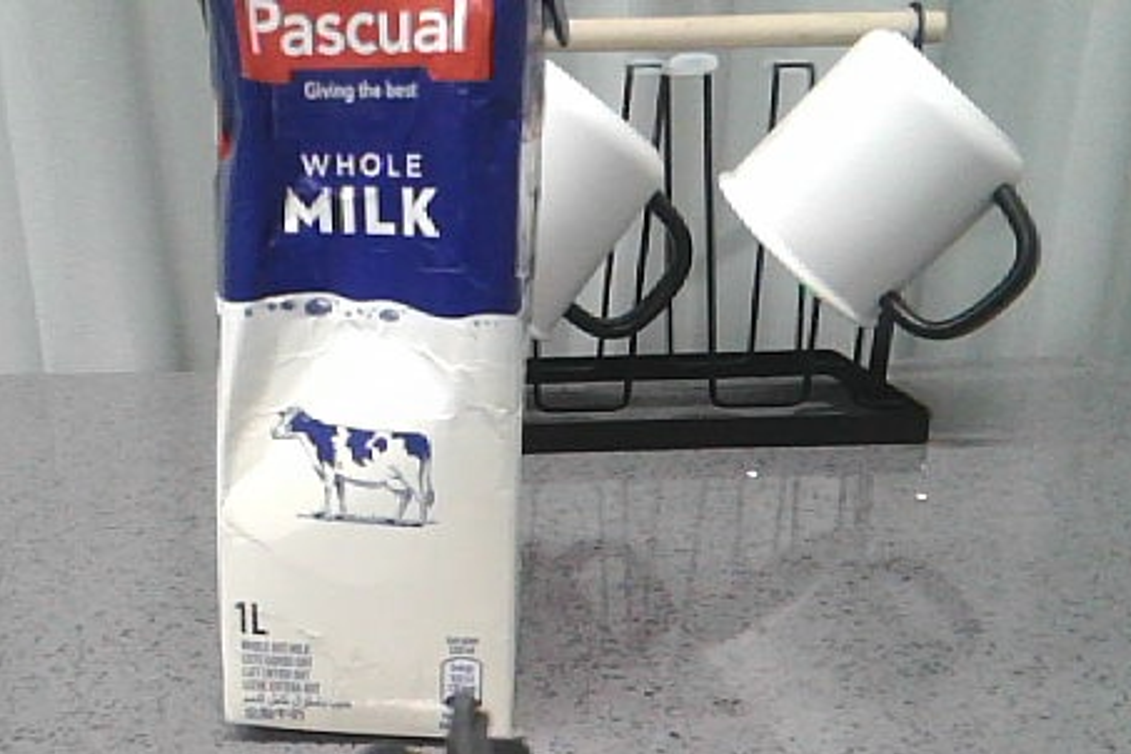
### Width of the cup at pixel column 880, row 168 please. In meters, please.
0.116 m

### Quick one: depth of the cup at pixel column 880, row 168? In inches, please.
18.9 in

